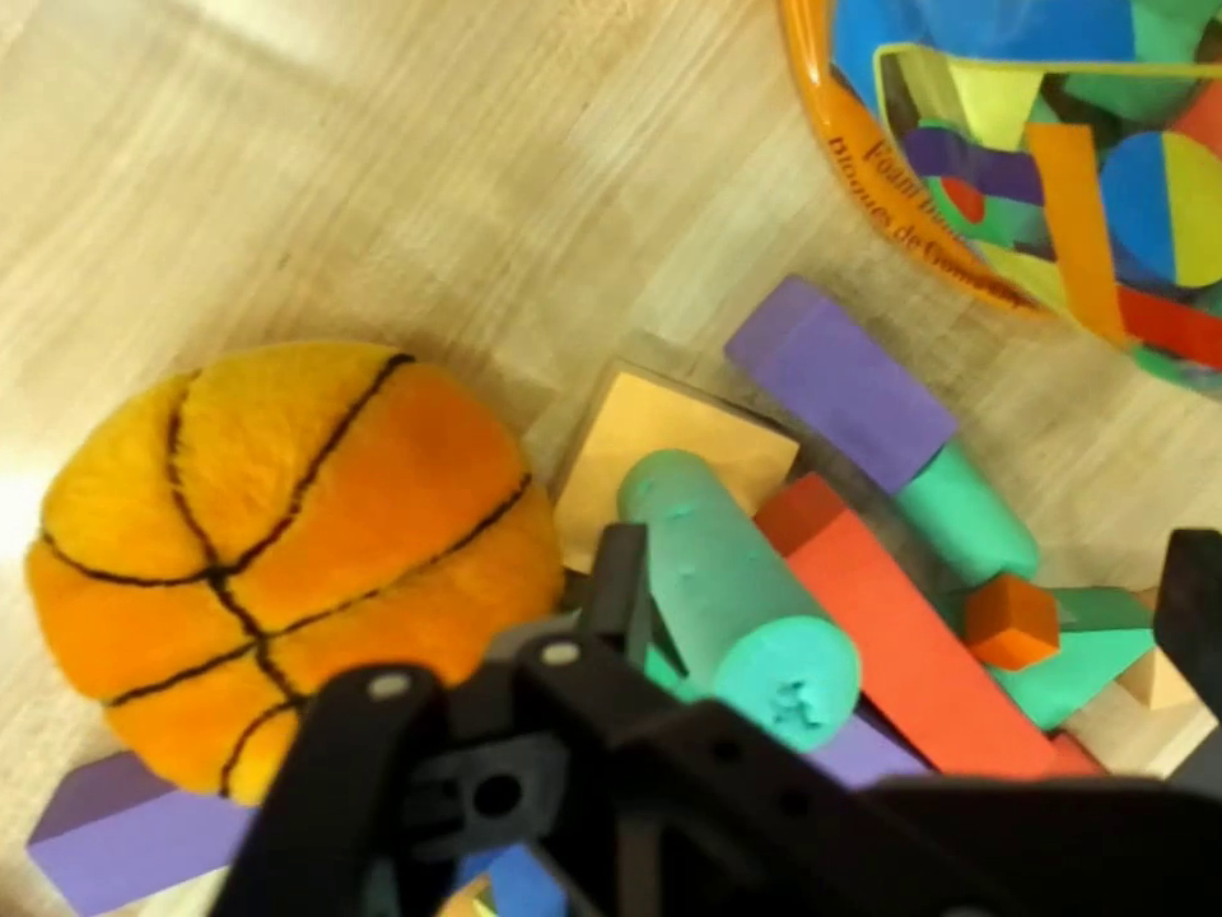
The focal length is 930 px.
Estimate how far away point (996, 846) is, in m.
0.09
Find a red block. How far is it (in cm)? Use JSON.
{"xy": [908, 637], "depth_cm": 32.3}
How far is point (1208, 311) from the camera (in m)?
0.23
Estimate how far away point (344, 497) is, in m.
0.23
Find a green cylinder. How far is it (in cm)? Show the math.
Position in the image: (736, 594)
Edges: (676, 647), (783, 560)
Apparent span = √((783 − 676)² + (647 − 560)²) = 138 px
Actual span ≈ 3.6 cm
Depth = focal length × actual span / apparent span = 930 × 3.6 / 138 = 24.3 cm
